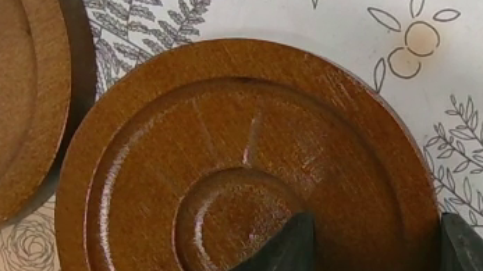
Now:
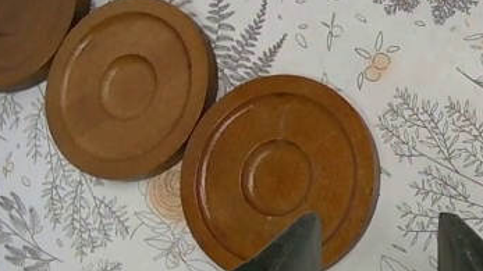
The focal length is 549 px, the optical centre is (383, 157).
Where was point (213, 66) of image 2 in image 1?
[80, 26]
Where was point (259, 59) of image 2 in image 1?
[172, 15]
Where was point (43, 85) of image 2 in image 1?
out of view
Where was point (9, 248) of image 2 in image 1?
out of view
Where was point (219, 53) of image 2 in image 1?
out of view
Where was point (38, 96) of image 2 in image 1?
out of view
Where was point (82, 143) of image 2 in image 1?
out of view
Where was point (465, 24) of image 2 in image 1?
out of view
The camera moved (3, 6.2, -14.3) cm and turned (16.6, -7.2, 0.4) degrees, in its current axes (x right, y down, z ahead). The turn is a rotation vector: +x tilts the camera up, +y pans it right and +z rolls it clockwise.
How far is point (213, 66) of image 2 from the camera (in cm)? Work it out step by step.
Same point in image 1: (80, 26)
Lens distortion: small
Without the rotation = (80, 26) rotated by (-16.6, 7.2, -0.4) degrees = (171, 192)
Disparity in y = 192 - 66 = 126 px
Pixels from centre = 192 - 157 = 35 px
Depth = (focal length × move down - pixels from centre × move ahead) / disparity = (549 × 6.2 - 35 × (-14.3)) / 126 = (3403.8 - (-500.5)) / 126 = 3904.3 / 126 = 31.0 cm
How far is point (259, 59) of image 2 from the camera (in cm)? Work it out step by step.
Same point in image 1: (172, 15)
Lens distortion: small
Without the rotation = (172, 15) rotated by (-16.6, 7.2, -0.4) degrees = (253, 181)
Disparity in y = 181 - 59 = 122 px
Pixels from centre = 181 - 157 = 24 px
Depth = (focal length × move down - pixels from centre × move ahead) / disparity = (549 × 6.2 - 24 × (-14.3)) / 122 = (3403.8 - (-343.2)) / 122 = 3747 / 122 = 30.7 cm
